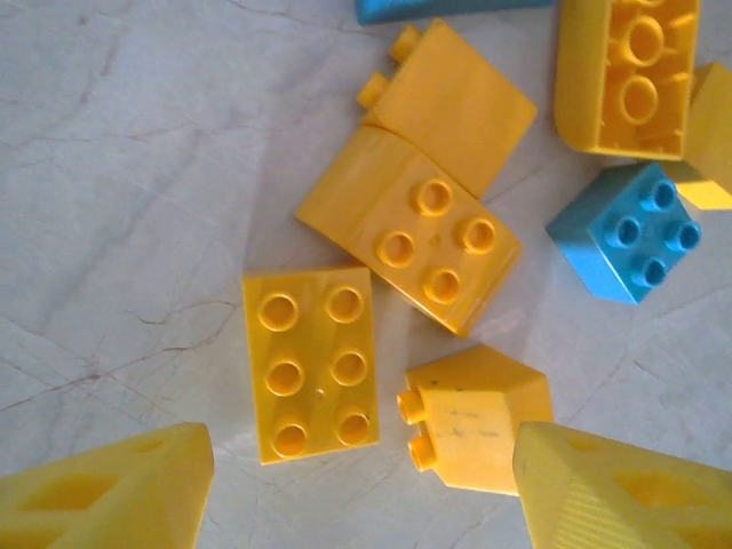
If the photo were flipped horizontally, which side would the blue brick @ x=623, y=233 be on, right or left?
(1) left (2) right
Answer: (1)
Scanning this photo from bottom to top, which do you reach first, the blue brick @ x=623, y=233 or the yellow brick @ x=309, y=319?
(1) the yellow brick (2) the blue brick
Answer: (1)
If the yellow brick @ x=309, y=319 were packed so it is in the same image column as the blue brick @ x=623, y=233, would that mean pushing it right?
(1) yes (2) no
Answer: (1)
